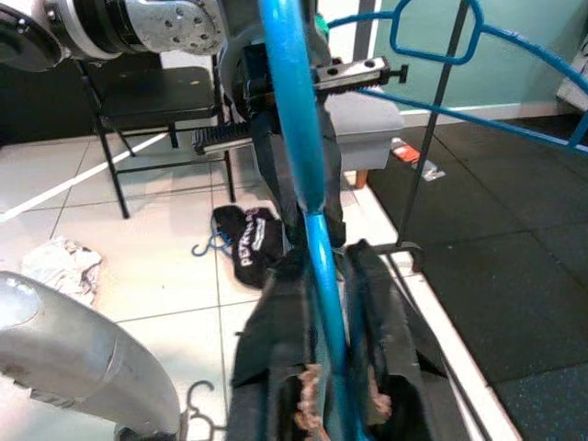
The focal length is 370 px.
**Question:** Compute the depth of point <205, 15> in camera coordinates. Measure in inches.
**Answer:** 9.6

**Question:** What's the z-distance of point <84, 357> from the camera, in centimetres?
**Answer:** 36.8

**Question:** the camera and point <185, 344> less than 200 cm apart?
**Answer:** Yes.

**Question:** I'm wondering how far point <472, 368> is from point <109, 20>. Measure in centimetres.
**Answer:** 101.5

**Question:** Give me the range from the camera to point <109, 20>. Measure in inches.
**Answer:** 10.0

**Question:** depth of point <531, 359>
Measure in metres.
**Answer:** 0.922

